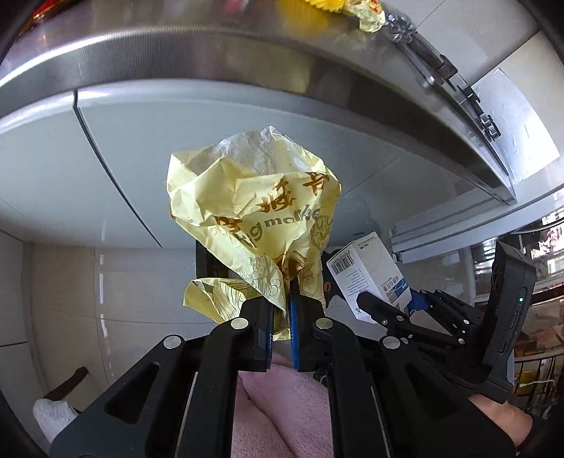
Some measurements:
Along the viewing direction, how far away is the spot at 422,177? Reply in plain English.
Roughly 0.323 meters.
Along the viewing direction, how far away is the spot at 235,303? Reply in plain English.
Roughly 0.120 meters.
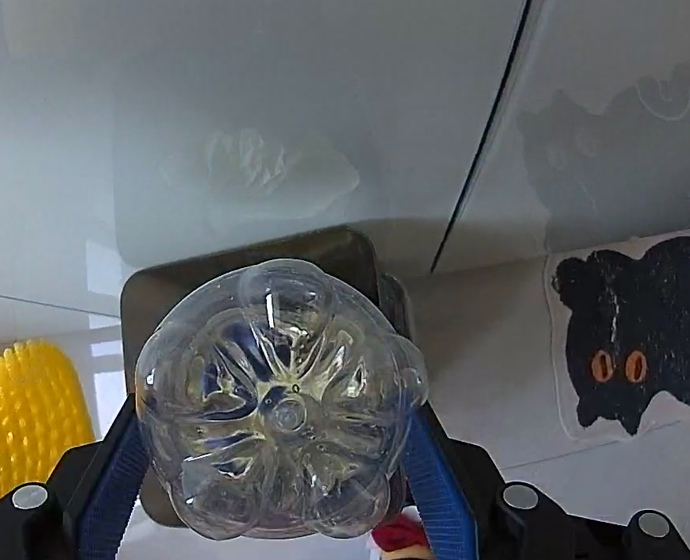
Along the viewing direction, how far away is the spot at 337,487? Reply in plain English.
Roughly 0.097 meters.
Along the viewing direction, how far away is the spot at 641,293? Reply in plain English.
Roughly 0.641 meters.
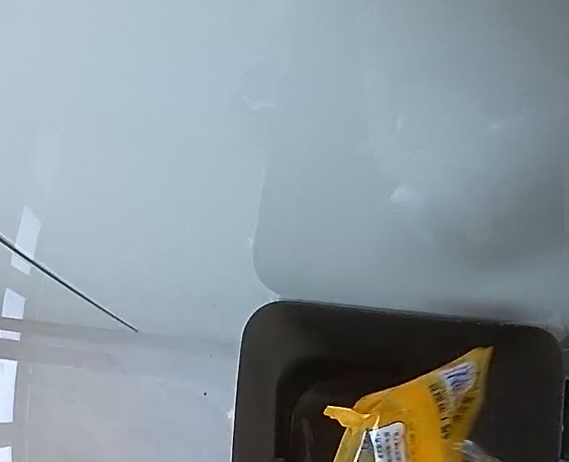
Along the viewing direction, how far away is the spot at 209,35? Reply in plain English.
Roughly 0.087 meters.
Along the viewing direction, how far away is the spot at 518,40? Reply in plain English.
Roughly 0.073 meters.
